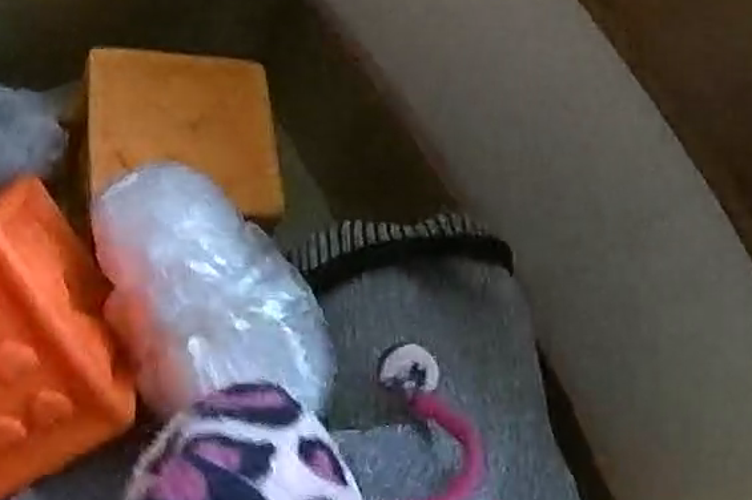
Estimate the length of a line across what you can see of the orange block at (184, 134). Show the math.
Physical size: about 5.3 cm
Endpoints: (87, 124), (278, 144)
Apparent size = sqrt((278 - 87)^2 + (144 - 124)^2) = 192 px
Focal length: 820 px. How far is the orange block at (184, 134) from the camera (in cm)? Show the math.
Depth = focal length * physical size / apparent size = 820 * 5.3 / 192 = 22.6 cm
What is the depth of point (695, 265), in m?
0.185
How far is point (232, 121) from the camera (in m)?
0.225
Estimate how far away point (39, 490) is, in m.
0.176
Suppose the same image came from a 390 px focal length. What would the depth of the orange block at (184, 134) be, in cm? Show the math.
Depth = focal length * physical size / apparent size = 390 * 5.3 / 192 = 10.8 cm
